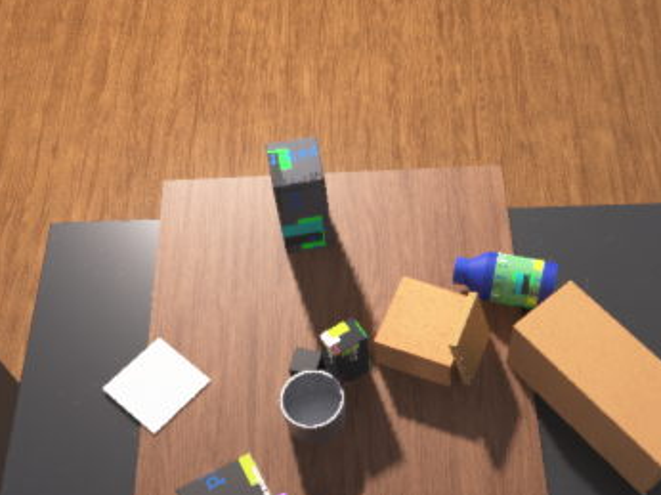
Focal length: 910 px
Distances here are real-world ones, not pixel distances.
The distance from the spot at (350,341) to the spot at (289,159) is 0.211 m.
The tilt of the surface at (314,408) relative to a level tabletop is 0°.
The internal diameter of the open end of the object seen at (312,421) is 0.060 m.
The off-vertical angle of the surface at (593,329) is 90°.
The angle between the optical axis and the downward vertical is 35°.
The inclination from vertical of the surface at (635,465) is 0°.
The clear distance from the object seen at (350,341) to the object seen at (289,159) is 0.142 m.
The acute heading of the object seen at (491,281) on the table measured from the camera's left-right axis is 15°.
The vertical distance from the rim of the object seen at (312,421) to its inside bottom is 0.044 m.
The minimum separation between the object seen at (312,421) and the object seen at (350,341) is 0.010 m.
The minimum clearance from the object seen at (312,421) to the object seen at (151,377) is 0.093 m.
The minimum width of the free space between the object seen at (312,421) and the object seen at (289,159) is 0.180 m.
